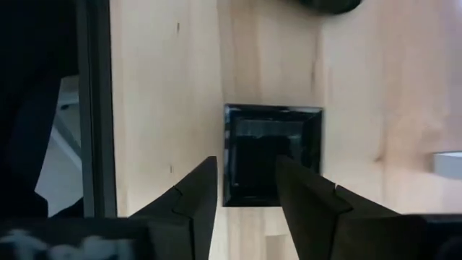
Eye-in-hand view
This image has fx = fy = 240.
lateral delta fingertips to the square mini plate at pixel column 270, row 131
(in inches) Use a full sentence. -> Laterally, the square mini plate at pixel column 270, row 131 lies away from the gripper tips by 0.5 inches to the right.
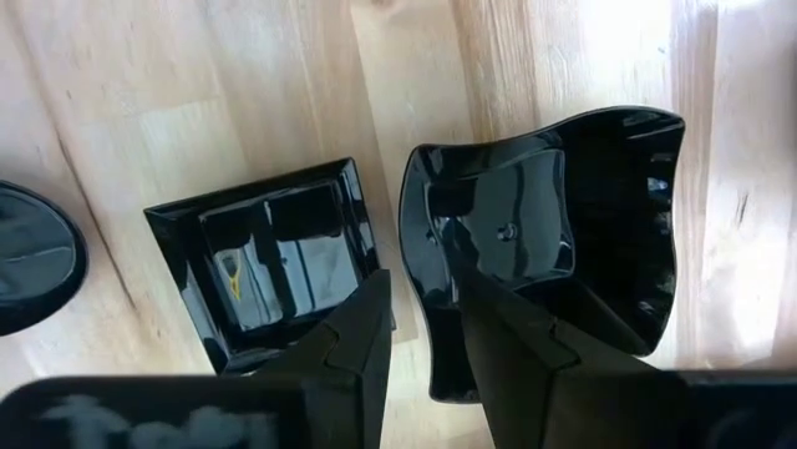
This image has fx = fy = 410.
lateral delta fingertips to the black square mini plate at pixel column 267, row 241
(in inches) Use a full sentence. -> Laterally, the black square mini plate at pixel column 267, row 241 lies away from the gripper tips by 2.1 inches to the left.
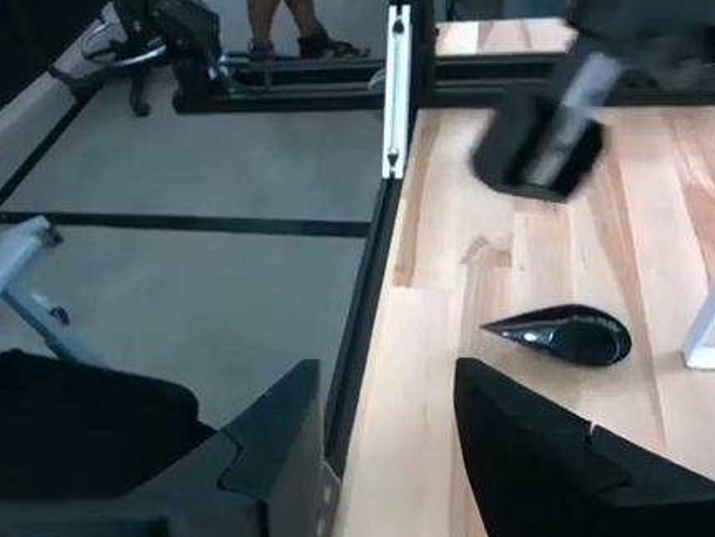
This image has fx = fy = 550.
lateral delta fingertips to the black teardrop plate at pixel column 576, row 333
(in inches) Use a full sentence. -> Laterally, the black teardrop plate at pixel column 576, row 333 lies away from the gripper tips by 5.3 inches to the right.
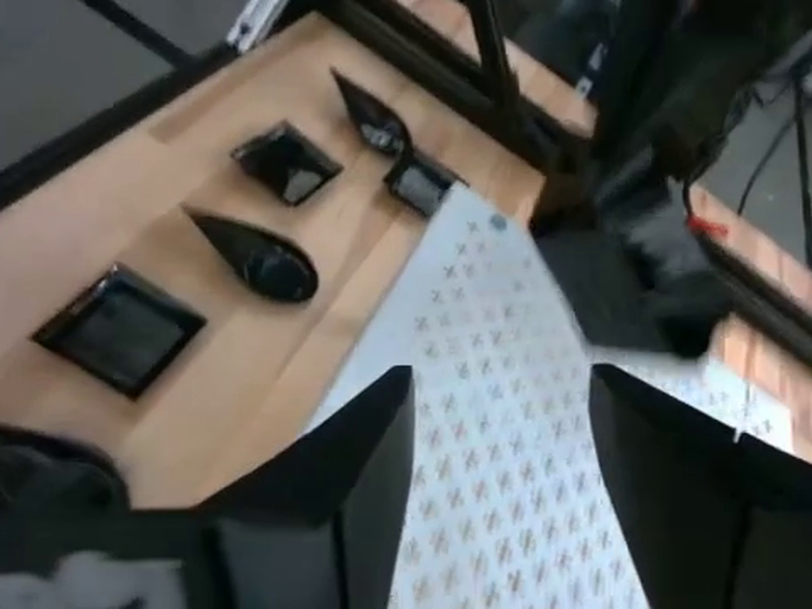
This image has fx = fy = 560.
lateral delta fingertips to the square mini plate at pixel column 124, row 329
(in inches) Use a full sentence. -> Laterally, the square mini plate at pixel column 124, row 329 lies away from the gripper tips by 8.0 inches to the left.
